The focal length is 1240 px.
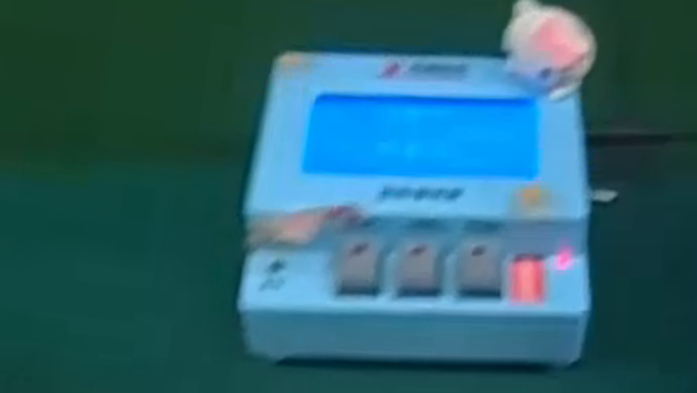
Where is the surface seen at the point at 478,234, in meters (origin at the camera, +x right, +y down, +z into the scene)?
(0.039, 0.012, 0.371)

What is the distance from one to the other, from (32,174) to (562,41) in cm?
24.7

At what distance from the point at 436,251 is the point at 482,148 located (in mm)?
38

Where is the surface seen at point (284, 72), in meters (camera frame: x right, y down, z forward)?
(-0.021, -0.041, 0.415)

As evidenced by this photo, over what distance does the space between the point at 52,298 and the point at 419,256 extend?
0.680 ft

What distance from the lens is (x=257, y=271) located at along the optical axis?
0.376 meters

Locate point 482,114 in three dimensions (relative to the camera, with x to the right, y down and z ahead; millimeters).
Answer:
(43, -27, 399)

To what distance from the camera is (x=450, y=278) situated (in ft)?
1.202

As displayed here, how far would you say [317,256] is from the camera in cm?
37.5

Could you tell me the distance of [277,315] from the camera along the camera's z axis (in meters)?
0.372

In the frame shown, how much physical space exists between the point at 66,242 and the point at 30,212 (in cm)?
1.9

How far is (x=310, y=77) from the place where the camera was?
41.1 centimetres

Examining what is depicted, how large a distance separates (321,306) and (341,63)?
0.298 ft

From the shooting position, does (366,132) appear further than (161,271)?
No

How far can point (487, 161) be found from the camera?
383 mm

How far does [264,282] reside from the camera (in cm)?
37.2

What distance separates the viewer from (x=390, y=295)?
36.6 cm

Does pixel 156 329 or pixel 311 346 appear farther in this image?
pixel 156 329

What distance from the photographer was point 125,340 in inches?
20.69

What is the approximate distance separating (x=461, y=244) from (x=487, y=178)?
0.072 feet

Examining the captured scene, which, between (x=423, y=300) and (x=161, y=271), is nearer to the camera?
(x=423, y=300)
